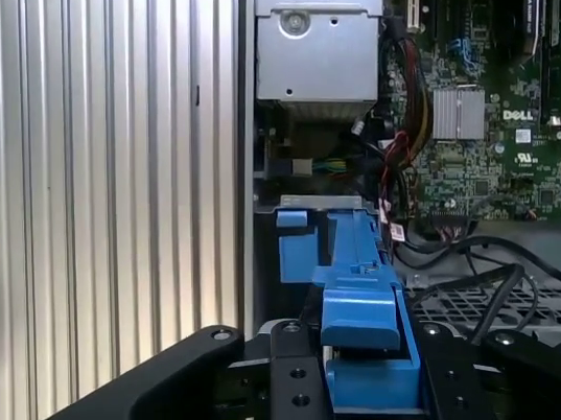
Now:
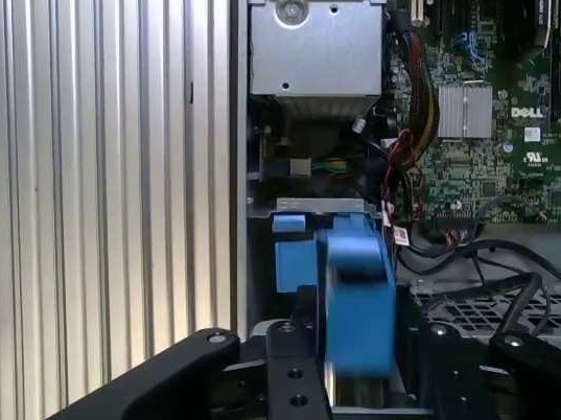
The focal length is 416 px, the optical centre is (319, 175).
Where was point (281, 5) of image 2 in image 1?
[285, 17]
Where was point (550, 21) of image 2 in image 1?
[537, 30]
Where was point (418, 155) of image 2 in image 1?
[413, 155]
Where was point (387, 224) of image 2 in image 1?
[383, 220]
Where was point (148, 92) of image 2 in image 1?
[156, 95]
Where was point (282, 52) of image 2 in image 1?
[286, 61]
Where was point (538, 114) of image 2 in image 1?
[529, 116]
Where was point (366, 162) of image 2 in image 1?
[364, 162]
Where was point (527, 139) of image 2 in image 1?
[518, 140]
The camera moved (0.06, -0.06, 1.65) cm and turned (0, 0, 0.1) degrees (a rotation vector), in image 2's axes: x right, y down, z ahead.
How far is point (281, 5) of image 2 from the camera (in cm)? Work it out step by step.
Match in image 1: (285, 17)
Lens distortion: small
Corrected for the turn = (285, 17) rotated by (0, 0, -0.1) degrees = (285, 17)
Shift in y = 17 - 5 = 12 px
Pixels from centre = 17 - 175 = -158 px
Depth = (focal length * move down - pixels from centre * move ahead) / shift = (416 * (-0.06) - (-158) * 1.65) / 12 = (-24.96 - (-260.7)) / 12 = 235.74 / 12 = 19.6 cm
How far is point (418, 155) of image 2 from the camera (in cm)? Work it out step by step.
Match in image 1: (413, 155)
Lens distortion: small
Corrected for the turn = (413, 155) rotated by (0, 0, -0.1) degrees = (413, 155)
Shift in x = 413 - 418 = -5 px, too small to triangulate
Depth by eye ~ 28.8 cm
